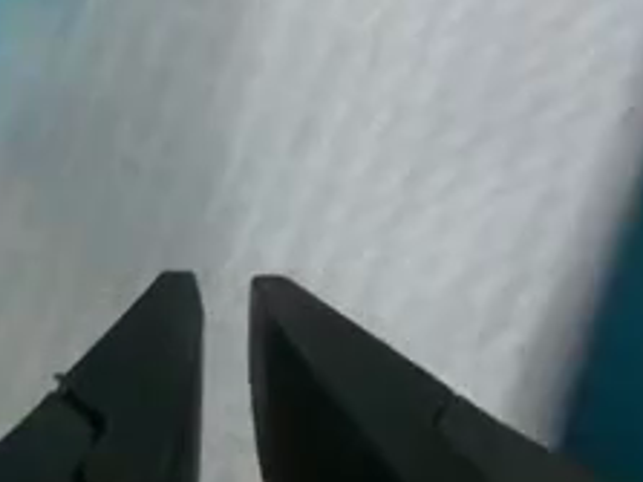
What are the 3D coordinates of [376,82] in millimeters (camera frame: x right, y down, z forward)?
(8, -26, 157)

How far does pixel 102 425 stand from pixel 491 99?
107 millimetres

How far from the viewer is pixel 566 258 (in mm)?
165

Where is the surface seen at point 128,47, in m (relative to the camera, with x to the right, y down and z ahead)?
(-0.033, -0.033, 0.155)

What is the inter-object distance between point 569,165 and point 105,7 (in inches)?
3.21

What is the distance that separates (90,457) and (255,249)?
9.5cm

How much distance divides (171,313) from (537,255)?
87 mm

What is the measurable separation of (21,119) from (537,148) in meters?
0.09

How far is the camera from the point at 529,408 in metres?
0.17

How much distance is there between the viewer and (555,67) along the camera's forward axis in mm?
160

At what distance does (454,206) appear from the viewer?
0.16m

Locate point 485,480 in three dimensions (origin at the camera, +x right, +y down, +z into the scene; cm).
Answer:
(1.0, 1.5, 6.5)

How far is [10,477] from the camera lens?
6.0 cm

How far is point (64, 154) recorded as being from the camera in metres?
0.16

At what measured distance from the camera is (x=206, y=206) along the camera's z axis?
157 millimetres

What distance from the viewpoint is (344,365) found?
0.08m

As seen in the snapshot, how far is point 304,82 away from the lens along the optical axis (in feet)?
0.51
